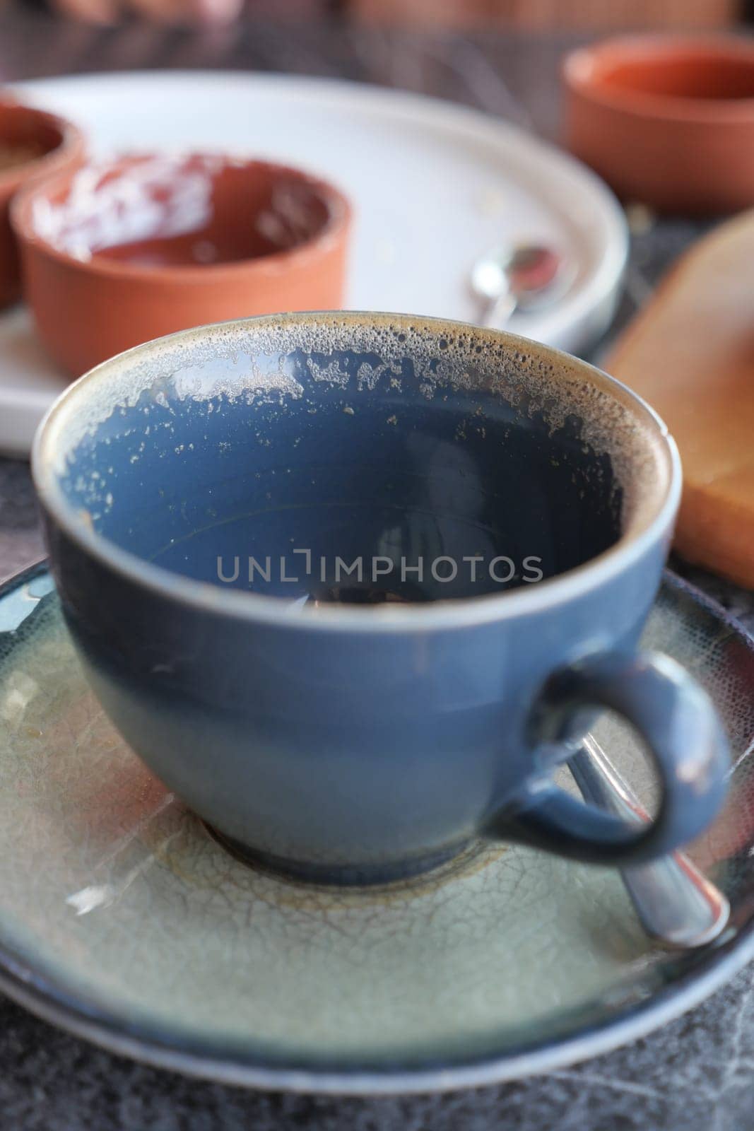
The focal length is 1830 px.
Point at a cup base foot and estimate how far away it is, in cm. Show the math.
Position in the image: (336, 871)
Edge pixels: (209, 833), (463, 851)
Apparent span = √((463 − 209)² + (851 − 833)²) = 255 px
True span ≈ 3.9 cm
Depth = focal length × true span ÷ apparent span = 1830 × 3.9 ÷ 255 = 28.0 cm
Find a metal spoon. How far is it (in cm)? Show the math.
Position in the image: (659, 880)
Edge pixels: (580, 746), (704, 944)
Apparent span = √((704 − 580)² + (944 − 746)²) = 234 px
True span ≈ 3.5 cm
Depth = focal length × true span ÷ apparent span = 1830 × 3.5 ÷ 234 = 27.4 cm
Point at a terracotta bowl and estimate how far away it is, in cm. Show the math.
Position in the image: (175, 249)
Edge pixels: (24, 269), (350, 224)
Apparent span = √((350 − 24)² + (269 − 224)²) = 329 px
True span ≈ 8.5 cm
Depth = focal length × true span ÷ apparent span = 1830 × 8.5 ÷ 329 = 47.3 cm
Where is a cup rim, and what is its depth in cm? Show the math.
Position in the image: (352, 613)
Edge pixels: (39, 495), (668, 523)
Apparent span = √((668 − 39)² + (523 − 495)²) = 630 px
True span ≈ 8.7 cm
Depth = focal length × true span ÷ apparent span = 1830 × 8.7 ÷ 630 = 25.3 cm
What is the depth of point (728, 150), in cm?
58.0
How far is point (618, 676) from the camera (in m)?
0.249
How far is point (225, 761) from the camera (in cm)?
26.4
